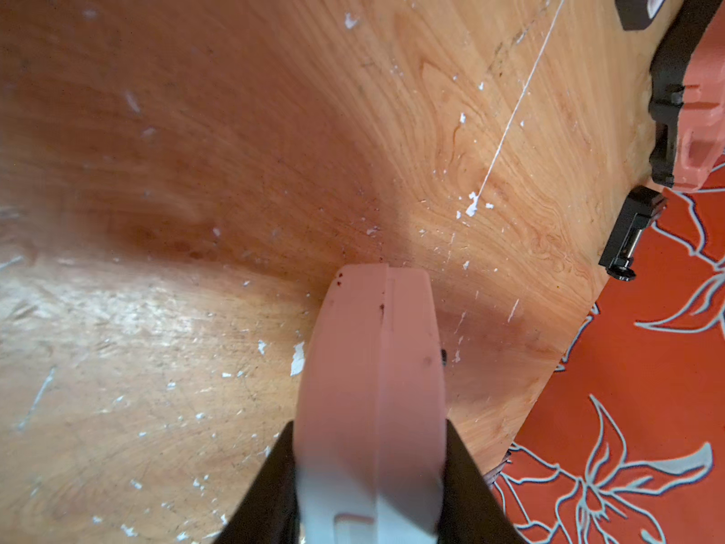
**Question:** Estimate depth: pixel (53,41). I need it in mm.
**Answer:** 70 millimetres

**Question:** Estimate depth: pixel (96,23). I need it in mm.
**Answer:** 72 millimetres

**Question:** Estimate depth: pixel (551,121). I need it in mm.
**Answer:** 212 millimetres

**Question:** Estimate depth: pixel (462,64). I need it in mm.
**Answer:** 142 millimetres

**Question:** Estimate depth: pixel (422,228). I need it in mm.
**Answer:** 176 millimetres

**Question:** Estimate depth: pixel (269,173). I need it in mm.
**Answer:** 111 millimetres

